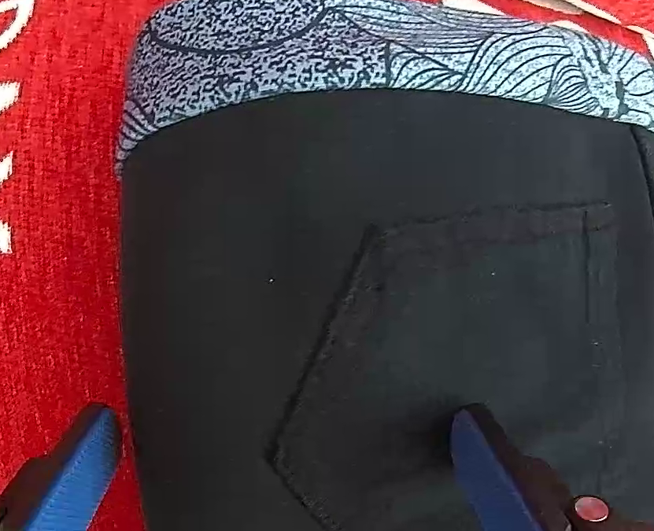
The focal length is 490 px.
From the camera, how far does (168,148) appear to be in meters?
0.121

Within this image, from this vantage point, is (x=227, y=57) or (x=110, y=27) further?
(x=110, y=27)

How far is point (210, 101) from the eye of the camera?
120 mm

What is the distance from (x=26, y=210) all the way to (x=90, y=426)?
0.100m

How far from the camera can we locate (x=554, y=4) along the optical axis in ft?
0.760

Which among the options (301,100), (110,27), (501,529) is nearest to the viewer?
(501,529)

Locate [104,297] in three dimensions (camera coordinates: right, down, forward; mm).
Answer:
(-82, 12, 165)

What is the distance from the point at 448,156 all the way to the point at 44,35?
16.7 cm

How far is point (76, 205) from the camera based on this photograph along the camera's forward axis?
0.164 meters

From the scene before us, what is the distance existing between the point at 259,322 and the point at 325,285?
1.8 cm

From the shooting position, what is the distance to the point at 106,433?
108 mm

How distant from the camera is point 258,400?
110mm

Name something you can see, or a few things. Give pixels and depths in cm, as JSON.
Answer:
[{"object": "stitched back pocket", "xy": [439, 370], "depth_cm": 12.2}]

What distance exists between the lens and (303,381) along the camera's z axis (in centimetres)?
11.2

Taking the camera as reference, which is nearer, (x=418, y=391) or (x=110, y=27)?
(x=418, y=391)

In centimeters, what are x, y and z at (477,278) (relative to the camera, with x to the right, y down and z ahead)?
(4.1, 0.3, 12.8)

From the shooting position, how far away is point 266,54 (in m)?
0.123
